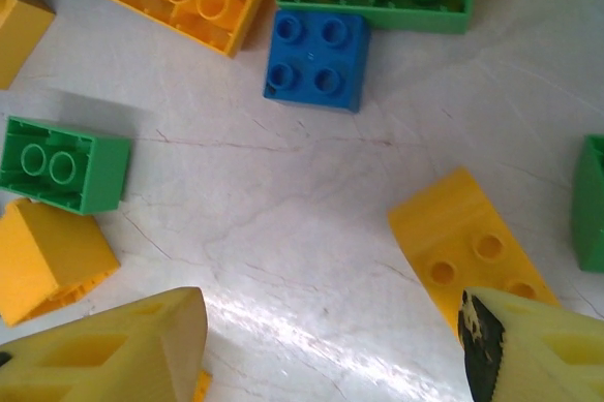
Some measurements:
* **sideways and up-down TCP shift to the blue brick located at 314,61:** 1cm to the left, 4cm up.
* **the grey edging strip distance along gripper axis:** Not in view.
